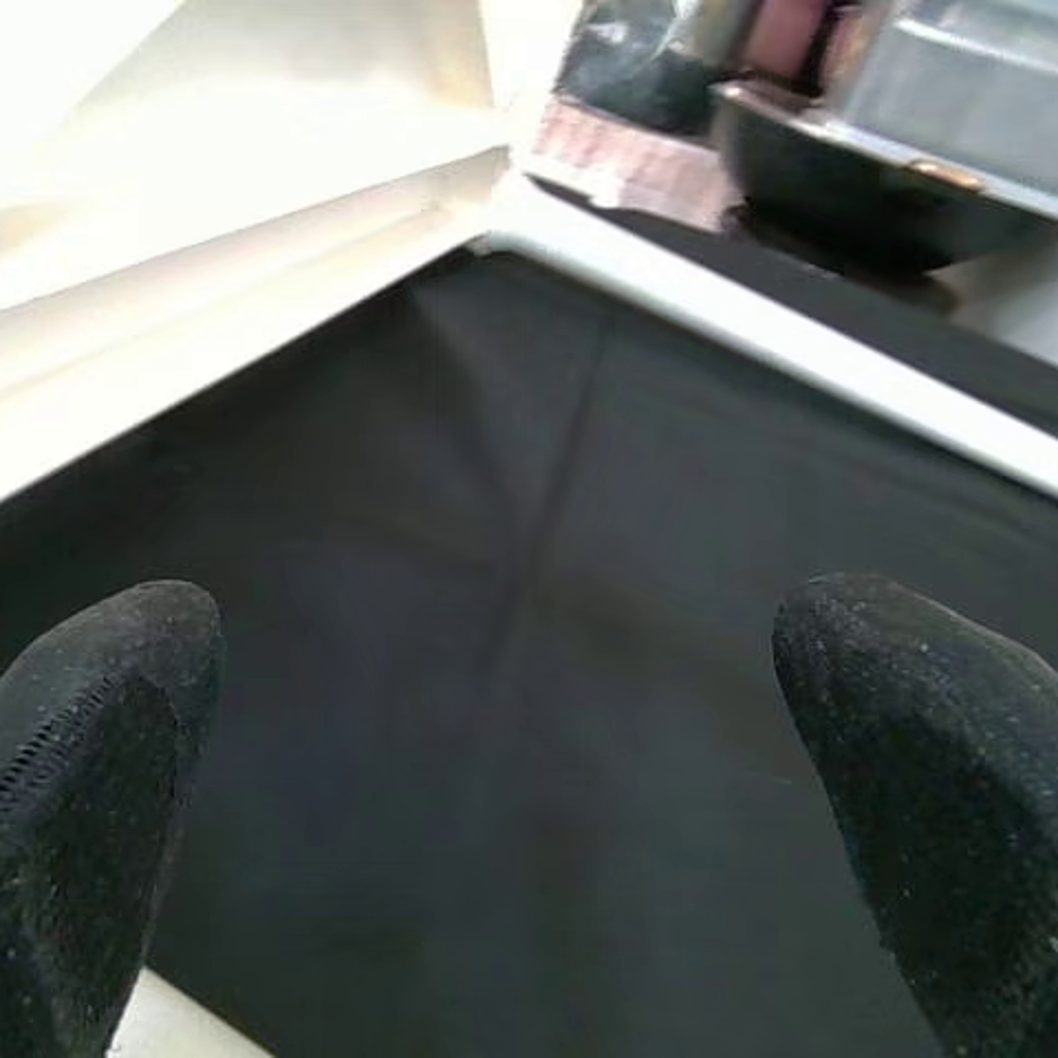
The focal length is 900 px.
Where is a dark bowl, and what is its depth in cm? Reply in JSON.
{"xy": [805, 197], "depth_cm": 87.8}
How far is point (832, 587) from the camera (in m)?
0.093
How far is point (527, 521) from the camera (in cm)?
30.8
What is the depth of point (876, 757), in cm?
8.0
